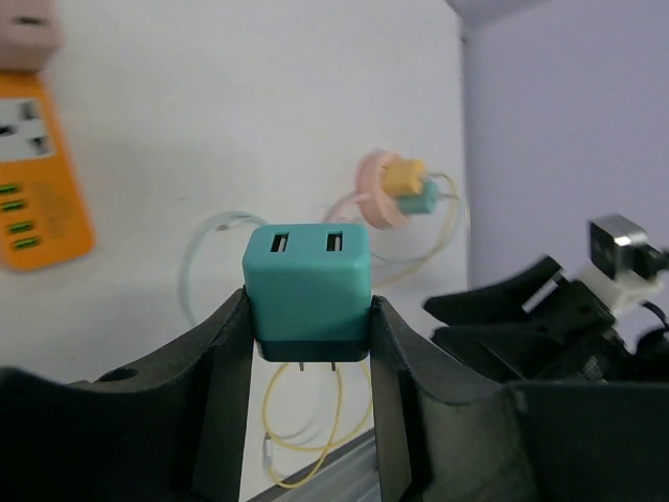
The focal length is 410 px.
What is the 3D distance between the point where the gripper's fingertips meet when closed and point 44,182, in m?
0.196

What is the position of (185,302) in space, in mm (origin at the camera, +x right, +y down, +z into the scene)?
(-123, 41, 341)

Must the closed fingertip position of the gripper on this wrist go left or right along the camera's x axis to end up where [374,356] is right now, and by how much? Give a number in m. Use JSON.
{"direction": "right", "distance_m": 0.019}

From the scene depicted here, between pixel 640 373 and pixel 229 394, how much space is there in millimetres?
354

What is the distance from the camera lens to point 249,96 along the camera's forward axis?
39.5cm

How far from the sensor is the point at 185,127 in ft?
1.124

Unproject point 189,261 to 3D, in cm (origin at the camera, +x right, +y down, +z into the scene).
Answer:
(-12.1, 0.7, 34.4)

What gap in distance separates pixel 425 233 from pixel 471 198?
26.2cm

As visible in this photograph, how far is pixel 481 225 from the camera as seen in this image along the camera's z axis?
860 millimetres

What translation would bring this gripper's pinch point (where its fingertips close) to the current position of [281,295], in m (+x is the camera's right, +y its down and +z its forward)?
(-0.010, -0.005, -0.022)

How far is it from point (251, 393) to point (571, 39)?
0.816 meters

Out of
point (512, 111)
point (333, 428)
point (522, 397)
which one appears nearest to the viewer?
point (522, 397)

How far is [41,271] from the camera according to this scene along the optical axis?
26.2 centimetres

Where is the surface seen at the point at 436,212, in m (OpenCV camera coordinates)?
(0.177, -0.070, 0.702)

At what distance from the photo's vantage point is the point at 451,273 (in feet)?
2.443

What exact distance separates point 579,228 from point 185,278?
27.72 inches

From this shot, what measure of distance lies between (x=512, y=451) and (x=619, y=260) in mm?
324

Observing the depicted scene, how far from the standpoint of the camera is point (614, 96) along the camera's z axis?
702 mm

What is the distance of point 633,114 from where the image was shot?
0.685 m

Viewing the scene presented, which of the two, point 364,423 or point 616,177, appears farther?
point 616,177

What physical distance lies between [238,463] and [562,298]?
310 millimetres

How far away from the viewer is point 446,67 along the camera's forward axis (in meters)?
0.749

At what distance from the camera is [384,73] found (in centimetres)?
58.4

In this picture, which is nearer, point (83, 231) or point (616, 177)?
point (83, 231)

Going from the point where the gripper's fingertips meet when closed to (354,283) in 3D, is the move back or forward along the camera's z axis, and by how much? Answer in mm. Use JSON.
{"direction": "back", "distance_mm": 24}

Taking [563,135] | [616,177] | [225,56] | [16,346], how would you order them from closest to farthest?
[16,346]
[225,56]
[616,177]
[563,135]

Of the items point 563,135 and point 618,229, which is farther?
point 563,135
